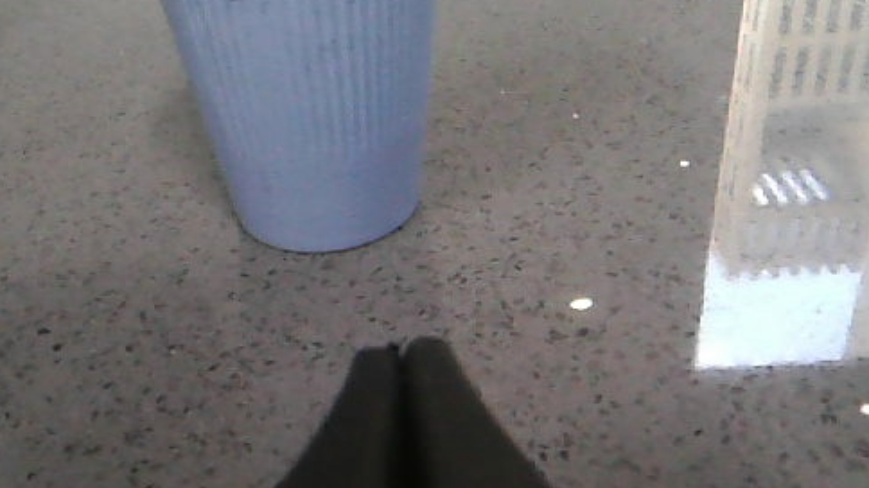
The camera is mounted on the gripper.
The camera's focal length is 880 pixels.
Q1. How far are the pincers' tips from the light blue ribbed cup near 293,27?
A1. About 0.110 m.

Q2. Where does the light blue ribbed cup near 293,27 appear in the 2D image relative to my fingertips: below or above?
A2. Above.

